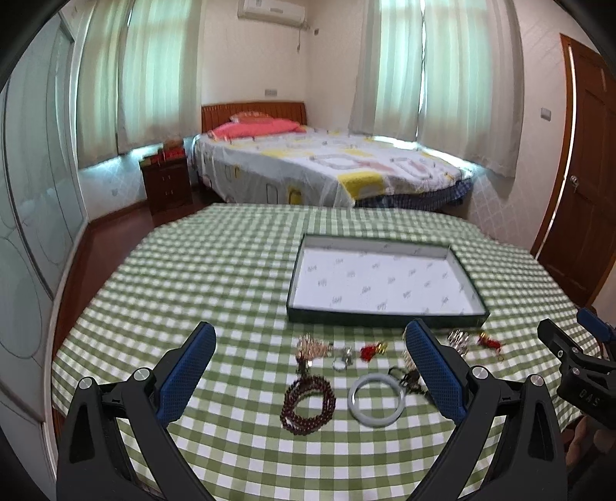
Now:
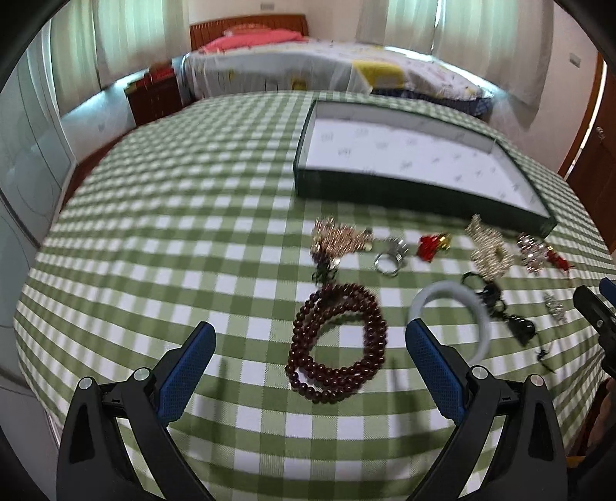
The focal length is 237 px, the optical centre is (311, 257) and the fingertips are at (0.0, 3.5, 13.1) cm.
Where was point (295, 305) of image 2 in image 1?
[286, 386]
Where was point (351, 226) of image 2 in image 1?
[320, 341]
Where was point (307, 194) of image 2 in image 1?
[294, 320]
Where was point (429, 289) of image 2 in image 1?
[363, 378]
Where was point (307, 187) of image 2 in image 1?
[295, 316]
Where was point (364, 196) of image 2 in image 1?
[330, 321]
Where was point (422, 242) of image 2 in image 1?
[363, 351]
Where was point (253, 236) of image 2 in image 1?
[261, 345]
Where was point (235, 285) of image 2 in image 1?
[253, 373]
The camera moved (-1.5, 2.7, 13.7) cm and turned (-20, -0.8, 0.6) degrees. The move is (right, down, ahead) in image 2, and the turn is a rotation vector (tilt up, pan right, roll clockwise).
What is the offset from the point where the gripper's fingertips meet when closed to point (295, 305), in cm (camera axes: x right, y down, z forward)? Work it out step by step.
Match in image 1: (286, 386)
Lens distortion: too large to triangulate
Estimated depth ≈ 15.0 cm
Right of the camera = (x - centre x) * depth / focal length = (295 - 311) * 15.0 / 237 = -1.0 cm
Down from the camera = (y - centre y) * depth / focal length = (305 - 257) * 15.0 / 237 = 3.0 cm
Offset = (right, down, depth) - fingertips = (-1.0, 3.0, 15.0) - (0.0, 3.5, 13.1) = (-1.0, -0.5, 1.9) cm
Between the fingers? no
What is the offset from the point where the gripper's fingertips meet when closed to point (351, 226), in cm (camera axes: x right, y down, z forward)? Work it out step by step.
Match in image 1: (320, 341)
Lens distortion: too large to triangulate
Estimated depth ≈ 19.2 cm
Right of the camera = (x - centre x) * depth / focal length = (351 - 311) * 19.2 / 237 = 3.2 cm
Down from the camera = (y - centre y) * depth / focal length = (226 - 257) * 19.2 / 237 = -2.5 cm
Offset = (right, down, depth) - fingertips = (3.2, -2.5, 19.2) - (0.0, 3.5, 13.1) = (3.2, -6.0, 6.1) cm
Between the fingers? no
